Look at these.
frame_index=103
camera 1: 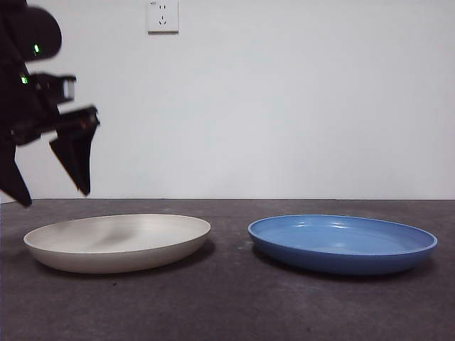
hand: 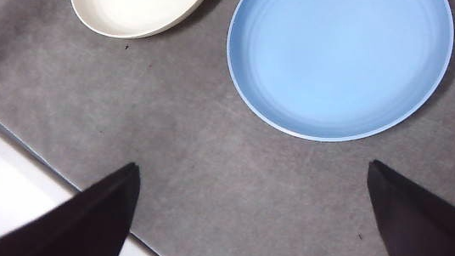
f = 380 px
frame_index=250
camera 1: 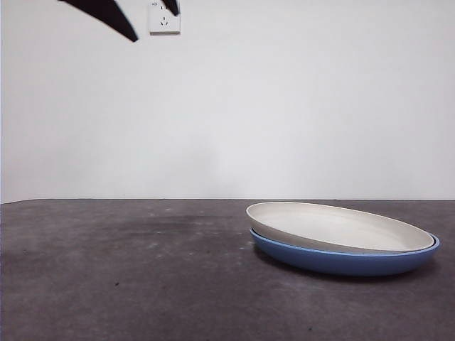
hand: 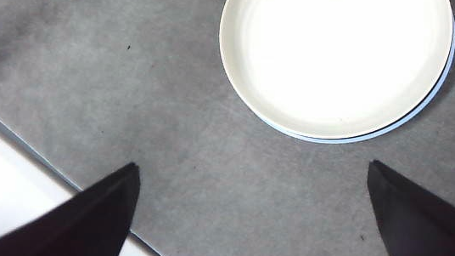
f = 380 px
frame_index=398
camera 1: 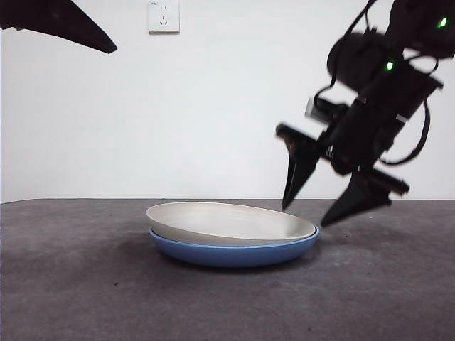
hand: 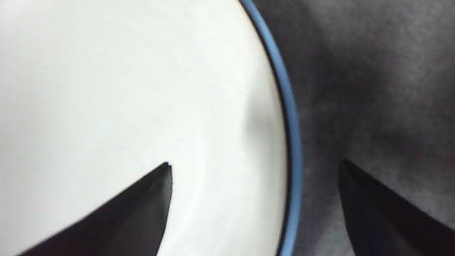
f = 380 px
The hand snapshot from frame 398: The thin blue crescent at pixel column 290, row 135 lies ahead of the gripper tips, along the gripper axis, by 0.9 cm.
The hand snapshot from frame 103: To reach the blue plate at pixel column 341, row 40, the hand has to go right.
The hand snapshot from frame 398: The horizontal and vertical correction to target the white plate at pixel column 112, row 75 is 6.7 cm to the left and 1.1 cm up.
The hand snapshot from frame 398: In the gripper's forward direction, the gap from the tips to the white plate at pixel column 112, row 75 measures 6.4 cm.
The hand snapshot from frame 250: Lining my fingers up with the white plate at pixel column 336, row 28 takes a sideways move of 8.0 cm to the right.
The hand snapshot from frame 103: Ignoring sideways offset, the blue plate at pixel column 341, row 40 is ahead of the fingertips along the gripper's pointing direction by 24.8 cm.
